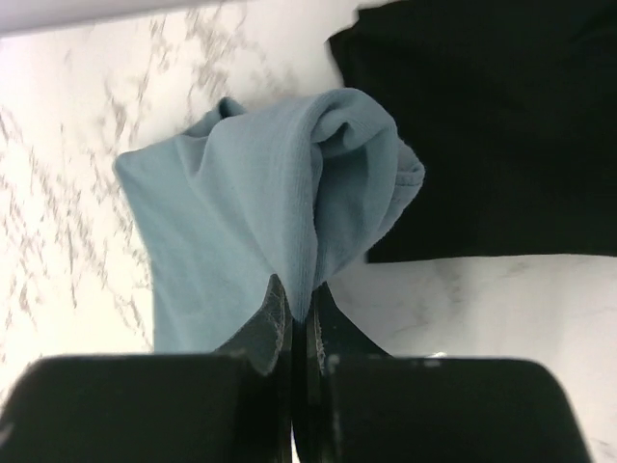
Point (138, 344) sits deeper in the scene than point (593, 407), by 4.3 in.
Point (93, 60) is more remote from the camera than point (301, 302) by 9.2 in.
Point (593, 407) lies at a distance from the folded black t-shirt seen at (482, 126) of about 8.1 in.
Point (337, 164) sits 5.0 in from the camera.
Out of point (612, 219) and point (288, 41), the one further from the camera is point (288, 41).
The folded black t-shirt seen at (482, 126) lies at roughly 9.2 in from the camera.
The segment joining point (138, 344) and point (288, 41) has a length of 12.1 in.
